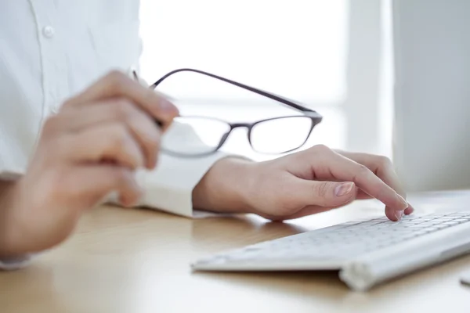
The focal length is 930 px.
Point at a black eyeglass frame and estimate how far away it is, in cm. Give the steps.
Pixel: (248, 126)
Edges: (150, 87), (320, 121)
Apparent span = √((320 - 150)² + (121 - 87)²) = 173 px
True span ≈ 13.9 cm
Distance from the camera = focal length · true span / apparent span = 930 · 13.9 / 173 = 74.7 cm
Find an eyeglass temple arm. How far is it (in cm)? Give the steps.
Pixel: (240, 85)
Edges: (168, 73), (315, 112)
Apparent span = √((315 - 168)² + (112 - 73)²) = 152 px
True span ≈ 12.1 cm
Distance from the camera = focal length · true span / apparent span = 930 · 12.1 / 152 = 74.0 cm
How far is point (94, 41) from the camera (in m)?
0.841
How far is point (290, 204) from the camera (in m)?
0.706
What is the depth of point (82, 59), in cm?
82.5
